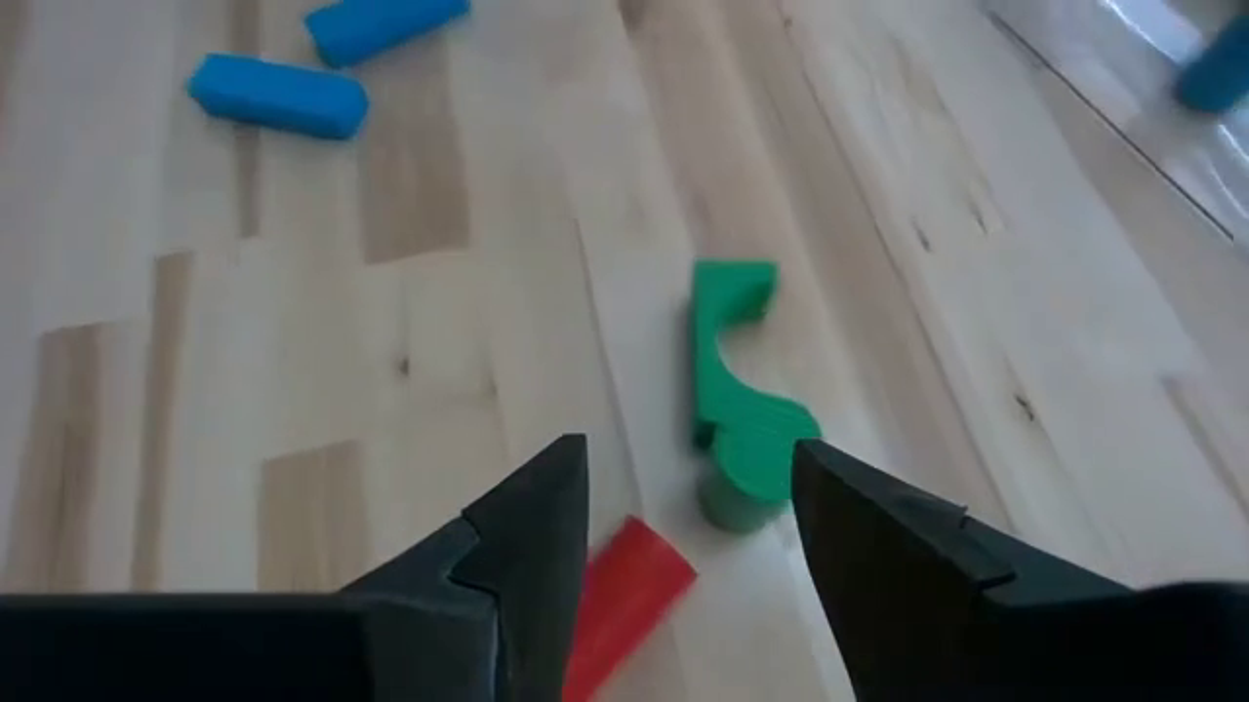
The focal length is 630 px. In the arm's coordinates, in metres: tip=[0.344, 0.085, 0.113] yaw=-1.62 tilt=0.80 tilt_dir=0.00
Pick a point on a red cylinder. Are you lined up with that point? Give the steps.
Red cylinder: at (639, 576)
Going straight down, the gripper lands at: (688, 554)
Offset right in the image ≈ -0.015 m
Offset up in the image ≈ -0.010 m
Image right, in the arm's axes = (cos(yaw), sin(yaw)) = (cos(-1.62), sin(-1.62)) = (-0.049, -0.999)
Image up, in the arm's axes = (-sin(yaw), cos(yaw)) = (0.999, -0.049)
Move = offset right · image right + offset up · image up = -0.015 · (-0.049, -0.999) + (-0.010) · (0.999, -0.049) = (-0.009, 0.015) m
Goal = tip + move = (0.344, 0.085) + (-0.009, 0.015) = (0.335, 0.100) m
Distance to move = √((-0.009)² + 0.015²) = 0.017 m
Lined up (within 0.02 m)? 0.017 < 0.02, so yes
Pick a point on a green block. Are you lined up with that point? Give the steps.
Green block: at (752, 422)
Going straight down, the gripper lands at: (688, 554)
Offset right in the image ≈ 0.018 m
Offset up in the image ≈ 0.026 m
Image right, in the arm's axes = (cos(yaw), sin(yaw)) = (cos(-1.62), sin(-1.62)) = (-0.049, -0.999)
Image up, in the arm's axes = (-sin(yaw), cos(yaw)) = (0.999, -0.049)
Move = offset right · image right + offset up · image up = 0.018 · (-0.049, -0.999) + 0.026 · (0.999, -0.049) = (0.025, -0.019) m
Goal = tip + move = (0.344, 0.085) + (0.025, -0.019) = (0.369, 0.066) m
Distance to move = √(0.025² + (-0.019)²) = 0.031 m
Lined up (within 0.02 m)? 0.031 ≥ 0.02, so no
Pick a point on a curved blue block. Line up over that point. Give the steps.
Curved blue block: at (293, 98)
Going straight down, the gripper lands at: (688, 554)
Offset right in the image ≈ -0.167 m
Offset up in the image ≈ 0.189 m
Image right, in the arm's axes = (cos(yaw), sin(yaw)) = (cos(-1.62), sin(-1.62)) = (-0.049, -0.999)
Image up, in the arm's axes = (-sin(yaw), cos(yaw)) = (0.999, -0.049)
Move = offset right · image right + offset up · image up = -0.167 · (-0.049, -0.999) + 0.189 · (0.999, -0.049) = (0.197, 0.158) m
Goal = tip + move = (0.344, 0.085) + (0.197, 0.158) = (0.541, 0.243) m
Distance to move = √(0.197² + 0.158²) = 0.253 m
Already lined up (within 0.02 m)? 0.253 ≥ 0.02, so no
